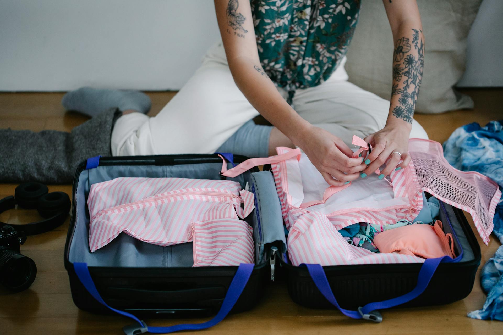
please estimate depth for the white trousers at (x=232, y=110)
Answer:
155.3cm
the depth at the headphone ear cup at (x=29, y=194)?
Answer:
146.7cm
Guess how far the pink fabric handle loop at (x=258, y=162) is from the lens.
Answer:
139.0cm
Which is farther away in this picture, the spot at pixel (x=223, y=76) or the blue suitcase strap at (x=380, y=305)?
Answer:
the spot at pixel (x=223, y=76)
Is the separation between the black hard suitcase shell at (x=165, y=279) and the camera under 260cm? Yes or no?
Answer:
yes
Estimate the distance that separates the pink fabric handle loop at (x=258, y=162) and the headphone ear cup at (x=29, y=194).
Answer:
49.5cm
